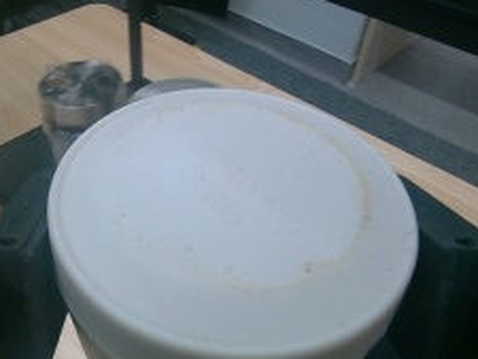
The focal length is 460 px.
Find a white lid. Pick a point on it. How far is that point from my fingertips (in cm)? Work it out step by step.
Where the fingertips would meet: pixel (208, 191), depth ≈ 11.2 cm
White lid: pixel (230, 207), depth ≈ 7.5 cm
Forward = object depth − fingertip depth = 7.5 − 11.2 = -3.7 cm
Right of the fingertips ≈ 0.1 cm
Down from the fingertips ≈ 0.0 cm
Total distance = √(forward² + right² + down²) = √((-3.7)² + 0.1² + 0.0²) = 3.7 cm
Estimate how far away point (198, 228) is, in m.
0.07
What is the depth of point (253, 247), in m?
0.07
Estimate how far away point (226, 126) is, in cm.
9.1
